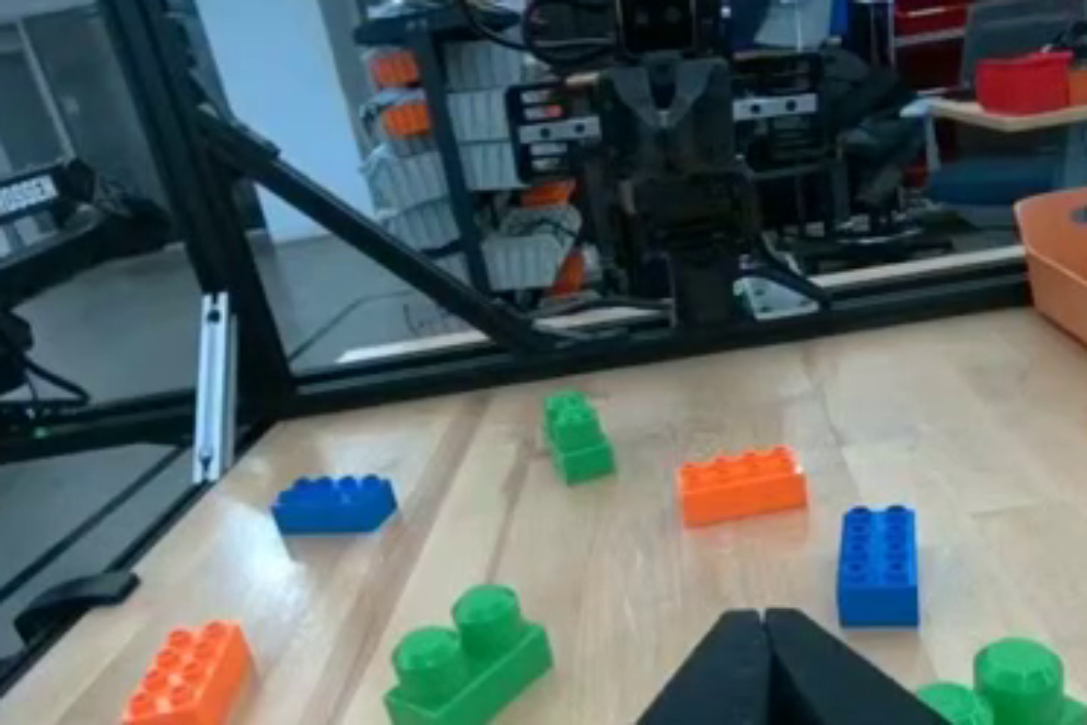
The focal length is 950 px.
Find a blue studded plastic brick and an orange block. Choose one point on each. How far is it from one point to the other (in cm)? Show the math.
Blue studded plastic brick: pixel (878, 565), depth ≈ 38.6 cm
Orange block: pixel (176, 711), depth ≈ 37.3 cm
Offset across the image ≈ 28.7 cm
Depth offset = 38.6 − 37.3 = 1.3 cm
Straight-line distance = √(offset across the image² + depth offset²) = √(28.7² + 1.3²) = 28.7 cm
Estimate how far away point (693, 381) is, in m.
0.680
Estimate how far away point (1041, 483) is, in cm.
46.4
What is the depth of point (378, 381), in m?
0.756
